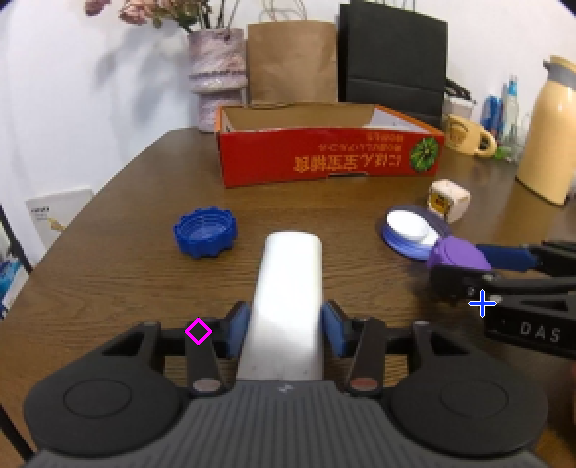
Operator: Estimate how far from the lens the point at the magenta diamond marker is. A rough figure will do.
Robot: Approx. 9 centimetres.
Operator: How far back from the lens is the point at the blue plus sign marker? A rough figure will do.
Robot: Approx. 11 centimetres.
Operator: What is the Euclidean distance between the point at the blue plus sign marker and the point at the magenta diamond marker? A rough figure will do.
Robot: Approx. 13 centimetres.
